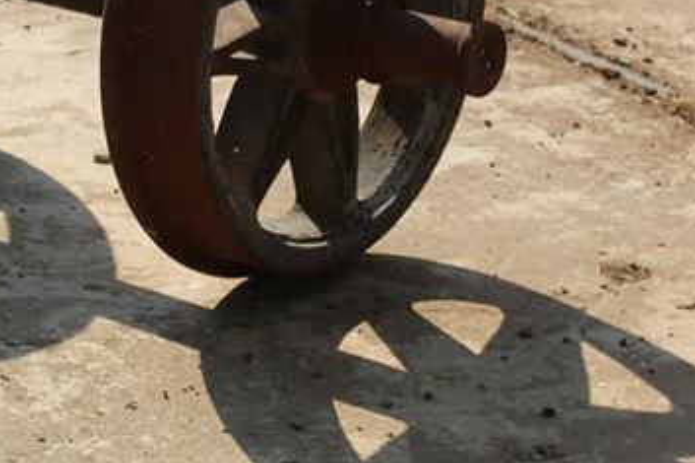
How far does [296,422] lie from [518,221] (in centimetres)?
119

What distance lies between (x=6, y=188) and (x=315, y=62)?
1.14m

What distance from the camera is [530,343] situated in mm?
4535

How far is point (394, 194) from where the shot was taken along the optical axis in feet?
15.7

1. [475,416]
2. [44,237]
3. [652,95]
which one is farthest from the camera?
[652,95]

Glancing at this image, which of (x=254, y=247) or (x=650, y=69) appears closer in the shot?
(x=254, y=247)

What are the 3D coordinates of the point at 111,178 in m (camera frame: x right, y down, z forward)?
(-0.59, -0.13, 5.33)

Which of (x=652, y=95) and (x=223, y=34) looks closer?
(x=223, y=34)

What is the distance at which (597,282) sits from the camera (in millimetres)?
4847

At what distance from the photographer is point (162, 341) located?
4466 mm

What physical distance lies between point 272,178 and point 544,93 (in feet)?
5.58

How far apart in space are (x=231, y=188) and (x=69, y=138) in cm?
138

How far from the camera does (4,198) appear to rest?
17.0 ft

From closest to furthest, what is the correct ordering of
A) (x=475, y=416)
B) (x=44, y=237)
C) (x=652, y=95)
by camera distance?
(x=475, y=416) → (x=44, y=237) → (x=652, y=95)

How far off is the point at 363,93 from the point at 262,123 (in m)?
1.56

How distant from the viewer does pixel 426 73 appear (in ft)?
14.4

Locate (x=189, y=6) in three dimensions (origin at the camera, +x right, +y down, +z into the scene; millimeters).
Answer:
(-292, -416, 3963)

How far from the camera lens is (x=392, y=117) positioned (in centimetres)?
491

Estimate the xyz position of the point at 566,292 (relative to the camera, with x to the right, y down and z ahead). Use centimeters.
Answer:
(48, 13, 479)

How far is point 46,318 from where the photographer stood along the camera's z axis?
456 centimetres

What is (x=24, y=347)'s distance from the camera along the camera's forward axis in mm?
4416

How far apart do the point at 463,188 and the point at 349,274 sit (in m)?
0.66
